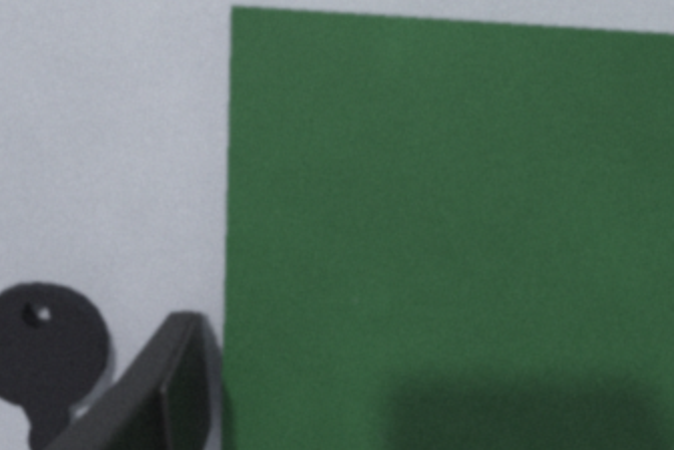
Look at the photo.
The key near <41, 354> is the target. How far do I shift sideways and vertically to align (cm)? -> Just 7.9 centimetres left and 0.2 centimetres up.
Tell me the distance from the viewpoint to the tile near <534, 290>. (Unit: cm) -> I'd say 9.2 centimetres.
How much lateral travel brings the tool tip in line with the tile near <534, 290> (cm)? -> From here, 0.7 centimetres left.
